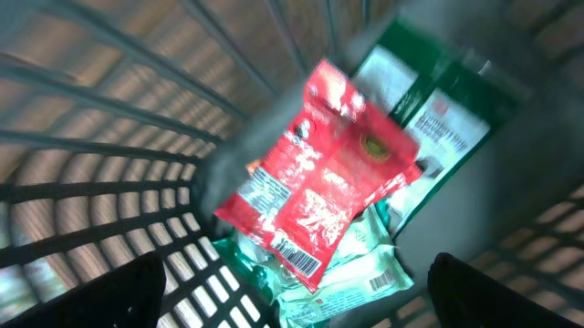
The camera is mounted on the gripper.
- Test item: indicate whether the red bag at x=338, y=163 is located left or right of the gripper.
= right
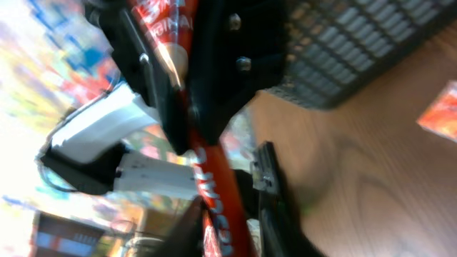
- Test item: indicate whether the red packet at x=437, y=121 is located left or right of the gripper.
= right
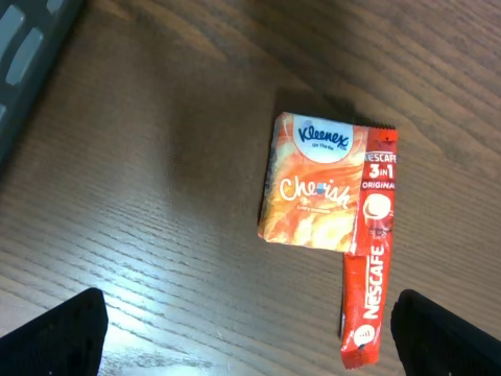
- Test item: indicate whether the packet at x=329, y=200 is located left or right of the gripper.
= right
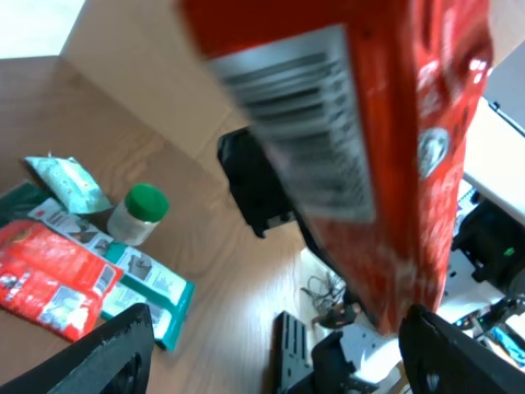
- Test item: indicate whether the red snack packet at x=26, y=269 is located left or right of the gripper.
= left
